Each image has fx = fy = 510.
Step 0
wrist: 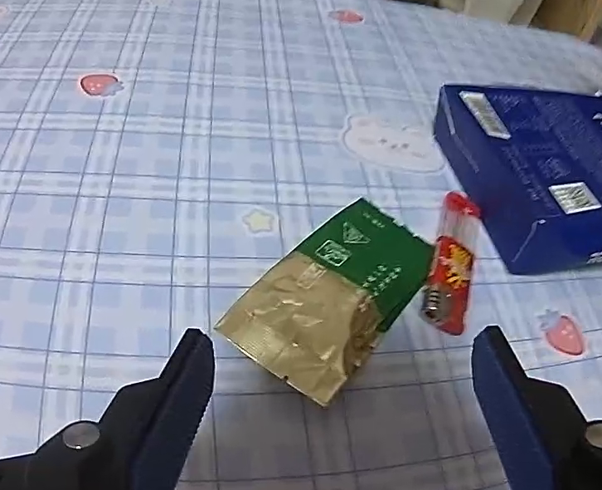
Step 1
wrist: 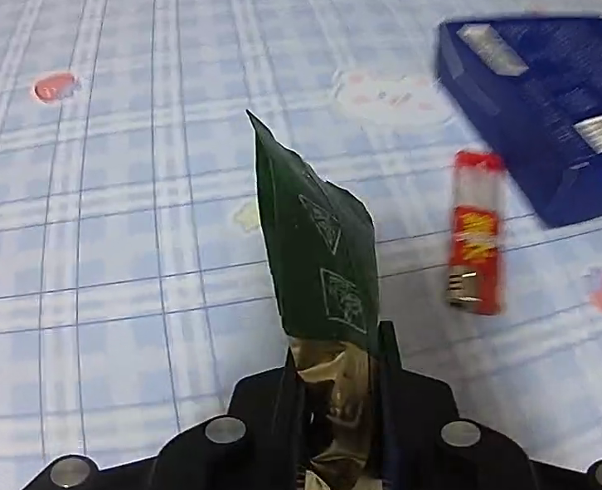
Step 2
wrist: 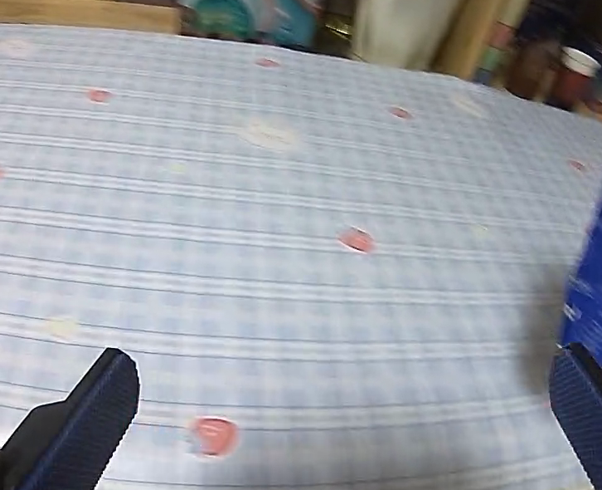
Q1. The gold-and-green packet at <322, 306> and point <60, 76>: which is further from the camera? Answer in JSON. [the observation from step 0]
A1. {"estimate": "point <60, 76>"}

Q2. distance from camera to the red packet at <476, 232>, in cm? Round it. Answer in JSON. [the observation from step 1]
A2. {"estimate_cm": 21}

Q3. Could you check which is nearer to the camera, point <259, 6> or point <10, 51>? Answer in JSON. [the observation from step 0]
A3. {"estimate": "point <10, 51>"}

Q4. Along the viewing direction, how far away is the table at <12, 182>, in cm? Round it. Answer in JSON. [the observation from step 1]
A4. {"estimate_cm": 22}

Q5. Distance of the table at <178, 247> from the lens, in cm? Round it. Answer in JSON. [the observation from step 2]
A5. {"estimate_cm": 37}

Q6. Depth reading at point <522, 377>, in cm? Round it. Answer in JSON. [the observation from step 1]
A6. {"estimate_cm": 18}

